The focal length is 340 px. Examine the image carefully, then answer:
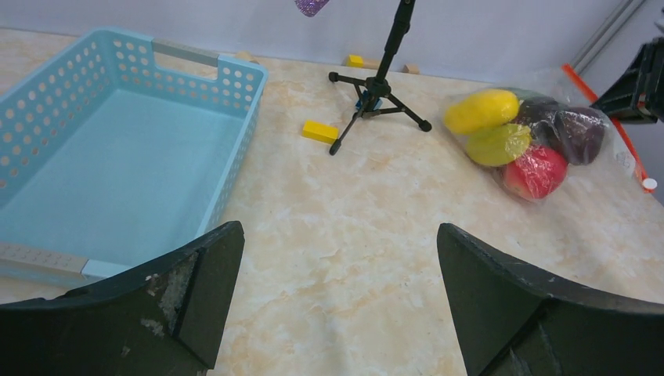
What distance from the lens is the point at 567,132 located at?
0.470 m

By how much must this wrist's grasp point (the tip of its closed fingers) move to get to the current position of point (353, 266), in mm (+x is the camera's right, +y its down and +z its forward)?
(18, 67, 225)

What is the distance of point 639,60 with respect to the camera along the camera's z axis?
475 millimetres

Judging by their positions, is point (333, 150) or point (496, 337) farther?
point (333, 150)

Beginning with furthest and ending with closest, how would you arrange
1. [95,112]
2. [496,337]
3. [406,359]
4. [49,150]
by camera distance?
[95,112] → [49,150] → [406,359] → [496,337]

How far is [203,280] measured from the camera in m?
0.108

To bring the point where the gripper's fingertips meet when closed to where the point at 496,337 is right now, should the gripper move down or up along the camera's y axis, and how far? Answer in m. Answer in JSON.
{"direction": "down", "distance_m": 0.022}

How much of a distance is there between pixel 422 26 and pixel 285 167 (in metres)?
0.426

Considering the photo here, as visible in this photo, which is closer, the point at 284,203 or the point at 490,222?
the point at 284,203

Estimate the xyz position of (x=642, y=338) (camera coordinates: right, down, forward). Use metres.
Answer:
(0.044, 0.022, 0.049)

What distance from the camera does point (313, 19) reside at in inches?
23.84

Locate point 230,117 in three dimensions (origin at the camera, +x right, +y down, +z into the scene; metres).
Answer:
(-0.149, -0.098, 0.469)

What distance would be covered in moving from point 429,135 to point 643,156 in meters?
0.495

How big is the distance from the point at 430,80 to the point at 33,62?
0.652 m

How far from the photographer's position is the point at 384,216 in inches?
16.96

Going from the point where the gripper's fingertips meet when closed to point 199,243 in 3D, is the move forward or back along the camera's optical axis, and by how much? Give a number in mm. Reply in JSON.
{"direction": "back", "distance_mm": 35}

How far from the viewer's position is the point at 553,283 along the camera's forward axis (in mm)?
81

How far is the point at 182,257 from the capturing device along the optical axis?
10.0 cm

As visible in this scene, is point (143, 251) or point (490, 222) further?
point (490, 222)

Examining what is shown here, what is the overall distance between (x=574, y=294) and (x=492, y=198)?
0.472 metres

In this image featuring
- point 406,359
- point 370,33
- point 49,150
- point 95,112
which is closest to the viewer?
point 406,359

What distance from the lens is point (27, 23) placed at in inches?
19.91

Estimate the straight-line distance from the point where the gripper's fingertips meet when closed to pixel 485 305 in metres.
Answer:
0.068

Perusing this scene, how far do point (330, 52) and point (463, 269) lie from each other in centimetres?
62.0

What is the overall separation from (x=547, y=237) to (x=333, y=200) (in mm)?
315

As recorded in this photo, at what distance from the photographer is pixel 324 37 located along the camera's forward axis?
636mm

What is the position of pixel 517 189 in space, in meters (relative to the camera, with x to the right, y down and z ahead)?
(0.267, 0.001, 0.501)
